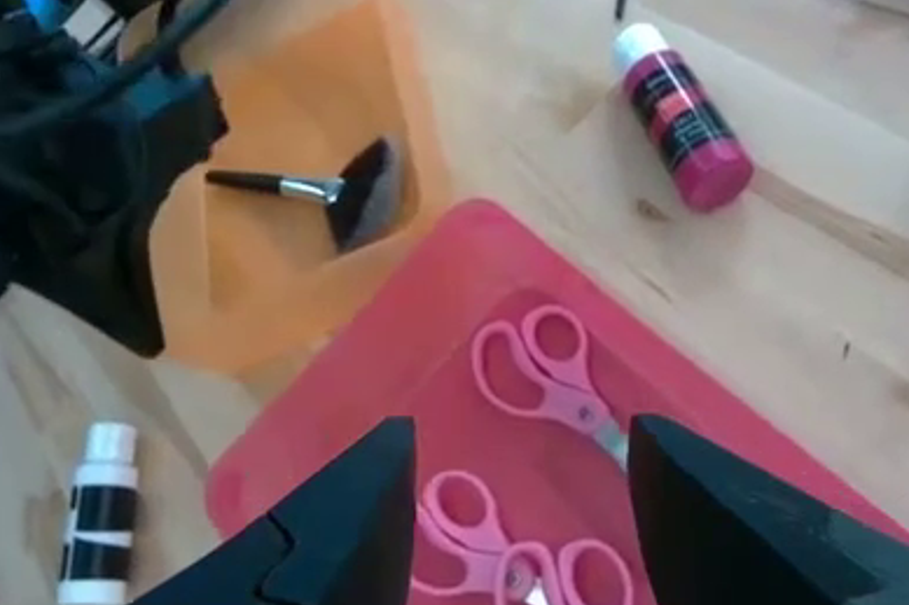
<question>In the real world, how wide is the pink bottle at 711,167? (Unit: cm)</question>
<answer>2.8</answer>
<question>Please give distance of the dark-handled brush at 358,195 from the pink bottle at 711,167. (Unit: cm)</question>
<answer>19.2</answer>
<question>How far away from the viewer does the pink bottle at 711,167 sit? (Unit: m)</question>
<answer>0.330</answer>
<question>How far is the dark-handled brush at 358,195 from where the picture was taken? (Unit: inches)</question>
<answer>16.8</answer>
